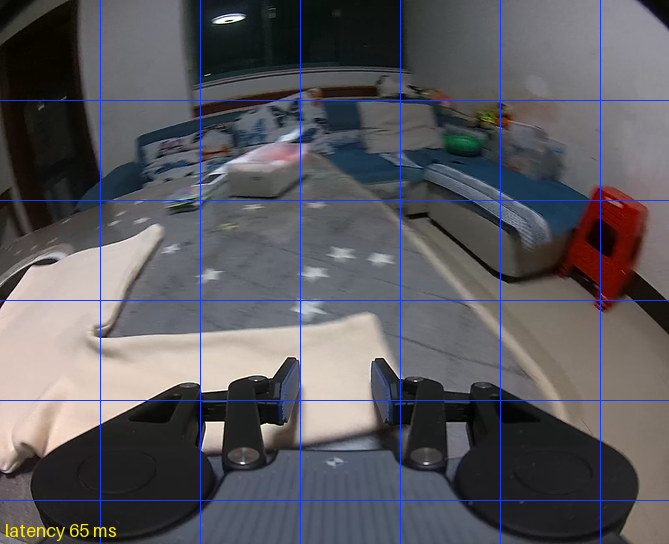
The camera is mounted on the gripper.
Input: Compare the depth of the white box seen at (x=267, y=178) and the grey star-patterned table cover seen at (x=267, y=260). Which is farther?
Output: white box
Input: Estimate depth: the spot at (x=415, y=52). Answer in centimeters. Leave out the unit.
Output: 231.8
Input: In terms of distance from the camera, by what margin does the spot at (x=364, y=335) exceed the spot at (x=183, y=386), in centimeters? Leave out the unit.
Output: 11.1
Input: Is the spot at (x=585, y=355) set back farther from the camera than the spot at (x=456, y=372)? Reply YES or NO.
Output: YES
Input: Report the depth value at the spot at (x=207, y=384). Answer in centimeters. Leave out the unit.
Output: 17.3
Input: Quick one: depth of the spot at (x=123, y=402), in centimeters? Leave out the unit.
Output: 15.9
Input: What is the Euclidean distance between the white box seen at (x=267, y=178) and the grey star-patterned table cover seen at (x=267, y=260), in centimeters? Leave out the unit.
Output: 17.7
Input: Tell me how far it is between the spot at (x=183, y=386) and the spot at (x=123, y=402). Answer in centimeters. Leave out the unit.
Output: 12.4
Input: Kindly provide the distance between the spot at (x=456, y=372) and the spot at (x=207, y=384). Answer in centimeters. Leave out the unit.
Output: 15.3
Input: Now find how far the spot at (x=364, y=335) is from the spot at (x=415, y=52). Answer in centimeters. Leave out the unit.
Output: 325.3
